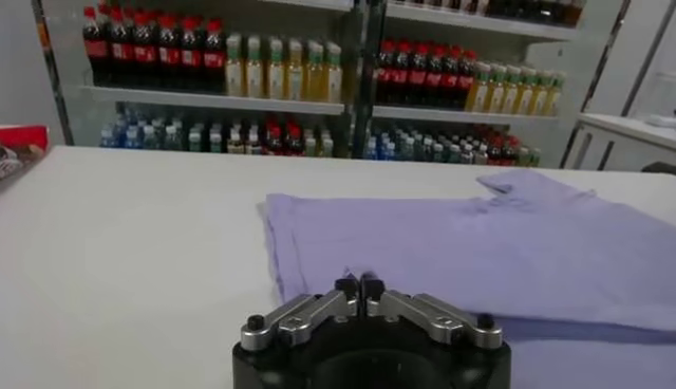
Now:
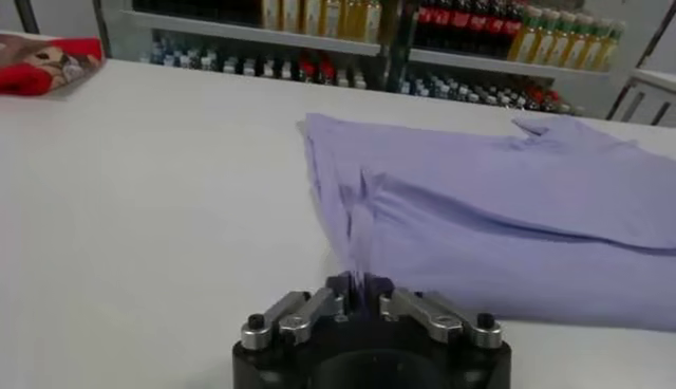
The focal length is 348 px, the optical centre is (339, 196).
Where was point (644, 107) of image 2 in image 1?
[594, 146]
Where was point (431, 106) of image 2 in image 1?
[397, 169]
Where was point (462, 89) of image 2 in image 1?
[426, 140]
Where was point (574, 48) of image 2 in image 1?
[523, 97]
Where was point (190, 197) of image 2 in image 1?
[132, 310]
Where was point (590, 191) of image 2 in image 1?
[563, 252]
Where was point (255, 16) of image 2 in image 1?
[219, 84]
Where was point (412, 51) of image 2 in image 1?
[375, 108]
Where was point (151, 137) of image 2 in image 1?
[93, 236]
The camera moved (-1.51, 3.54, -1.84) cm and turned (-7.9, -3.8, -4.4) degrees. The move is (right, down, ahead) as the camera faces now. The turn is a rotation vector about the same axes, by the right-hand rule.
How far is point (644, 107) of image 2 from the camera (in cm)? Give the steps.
In image 1: (594, 146)
Lens distortion: small
Corrected for the turn = (594, 146) rotated by (7.9, 3.8, 4.4) degrees = (644, 114)
Shift in y = 114 - 107 = 7 px, too small to triangulate
Depth by eye ~ 228.5 cm
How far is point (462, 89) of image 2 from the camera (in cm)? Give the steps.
In image 1: (426, 140)
Lens distortion: small
Corrected for the turn = (426, 140) rotated by (7.9, 3.8, 4.4) degrees = (460, 96)
Shift in y = 96 - 89 = 7 px, too small to triangulate
Depth by eye ~ 140.6 cm
